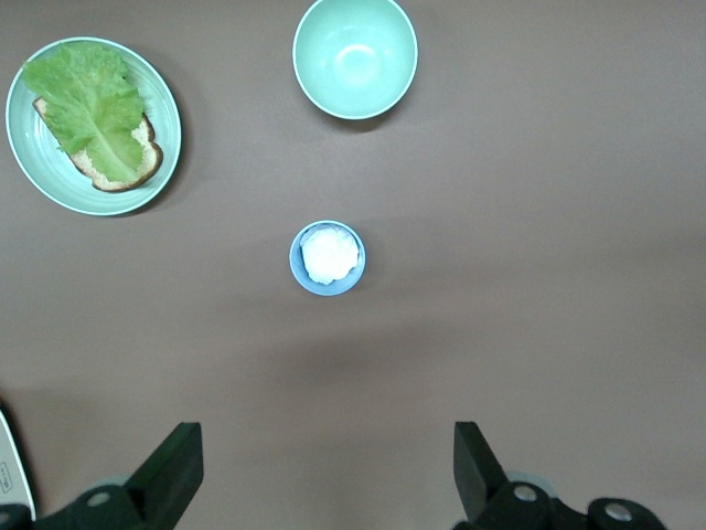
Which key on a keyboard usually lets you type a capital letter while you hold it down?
The Shift key
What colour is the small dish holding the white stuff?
Light blue
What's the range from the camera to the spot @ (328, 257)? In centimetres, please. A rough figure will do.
52
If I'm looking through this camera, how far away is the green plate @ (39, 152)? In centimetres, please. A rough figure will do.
51
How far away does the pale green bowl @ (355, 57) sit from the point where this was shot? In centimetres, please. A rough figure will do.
50
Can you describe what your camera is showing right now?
A plate with lettuce on a slice of bread, an empty bowl and a small dish of something white sit on a greyish-brown surface, with two dark gripper fingers at the bottom.
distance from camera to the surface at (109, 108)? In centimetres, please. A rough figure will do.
48
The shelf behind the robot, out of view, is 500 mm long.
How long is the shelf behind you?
500 mm
